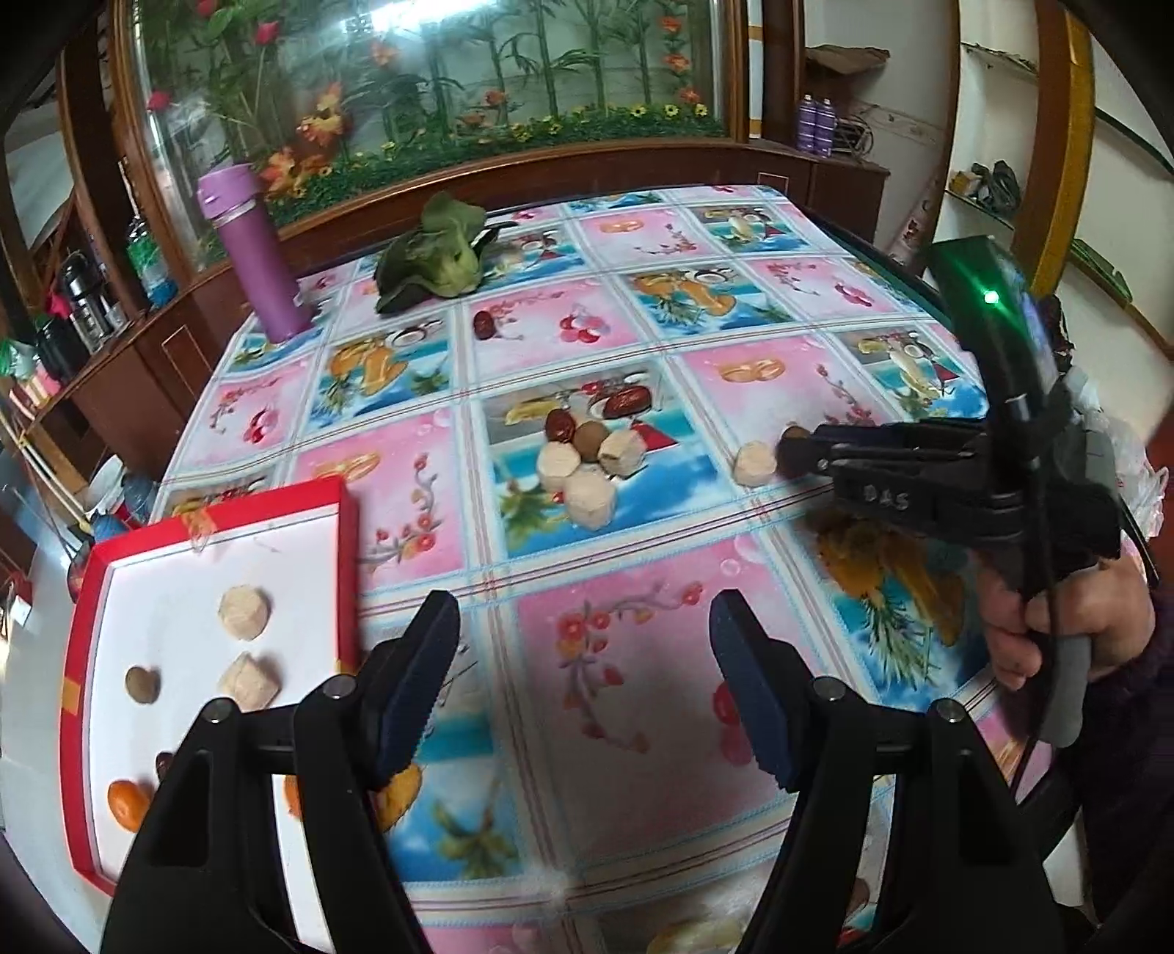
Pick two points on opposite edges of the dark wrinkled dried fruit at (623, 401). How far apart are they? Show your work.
True size: about 3.0 cm
Opposite edges: (603, 407), (651, 395)
Size in pixels = sqrt((651 - 603)^2 + (407 - 395)^2) = 49 px
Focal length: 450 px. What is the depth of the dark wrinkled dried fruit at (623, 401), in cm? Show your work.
Distance = focal length * true size / size in pixels = 450 * 3.0 / 49 = 27.6 cm
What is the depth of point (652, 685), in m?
0.18
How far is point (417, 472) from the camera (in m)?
0.26
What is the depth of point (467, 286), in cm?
39.3
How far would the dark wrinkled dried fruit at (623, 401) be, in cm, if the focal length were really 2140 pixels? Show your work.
Distance = focal length * true size / size in pixels = 2140 * 3.0 / 49 = 131.0 cm
